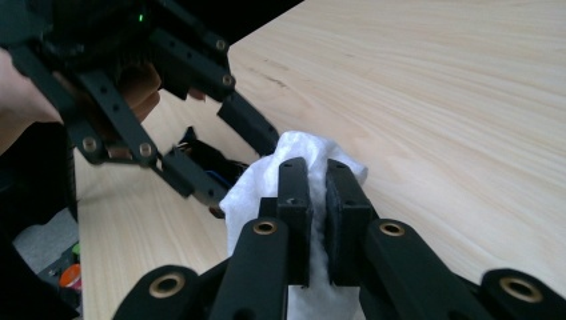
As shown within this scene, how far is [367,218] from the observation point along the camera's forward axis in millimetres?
71

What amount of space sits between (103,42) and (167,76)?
4.5 cm

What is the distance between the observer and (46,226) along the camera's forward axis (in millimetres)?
1260

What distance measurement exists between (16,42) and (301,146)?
13.9 centimetres

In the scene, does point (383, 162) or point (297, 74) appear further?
point (297, 74)

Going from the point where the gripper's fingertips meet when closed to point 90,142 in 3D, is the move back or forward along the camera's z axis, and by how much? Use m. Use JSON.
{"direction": "forward", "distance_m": 0.021}

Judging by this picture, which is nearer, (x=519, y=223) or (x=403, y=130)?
(x=519, y=223)

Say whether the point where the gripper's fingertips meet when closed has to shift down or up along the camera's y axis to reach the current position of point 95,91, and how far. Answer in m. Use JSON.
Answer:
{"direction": "up", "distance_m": 0.039}

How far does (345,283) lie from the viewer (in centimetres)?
7.7

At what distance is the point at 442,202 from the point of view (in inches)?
7.20

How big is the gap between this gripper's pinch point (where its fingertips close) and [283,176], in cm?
3.0

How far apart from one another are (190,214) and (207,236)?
0.034 m

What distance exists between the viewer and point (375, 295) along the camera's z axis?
0.210 feet

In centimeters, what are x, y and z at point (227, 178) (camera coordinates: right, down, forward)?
(-3.7, 1.2, 19.3)

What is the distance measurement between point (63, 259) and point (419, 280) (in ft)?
4.720

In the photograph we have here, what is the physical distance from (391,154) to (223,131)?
180 mm

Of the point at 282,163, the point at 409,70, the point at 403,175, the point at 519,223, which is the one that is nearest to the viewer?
the point at 282,163

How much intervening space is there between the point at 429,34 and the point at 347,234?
1.062 feet

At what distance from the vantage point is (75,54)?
13.5cm

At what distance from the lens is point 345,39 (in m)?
0.372

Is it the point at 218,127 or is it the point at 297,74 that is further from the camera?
the point at 297,74

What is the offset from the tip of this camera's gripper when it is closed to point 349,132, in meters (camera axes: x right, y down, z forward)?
(0.049, -0.030, 0.140)

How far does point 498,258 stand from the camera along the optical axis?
152 millimetres

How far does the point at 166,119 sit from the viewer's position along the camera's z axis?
15.08 inches

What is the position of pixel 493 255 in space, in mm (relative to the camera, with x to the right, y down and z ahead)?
(113, 51, 154)

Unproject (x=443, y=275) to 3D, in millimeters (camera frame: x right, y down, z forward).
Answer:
(29, 21, 52)

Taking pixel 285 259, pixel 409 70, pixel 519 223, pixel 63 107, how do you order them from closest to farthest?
pixel 285 259 → pixel 63 107 → pixel 519 223 → pixel 409 70
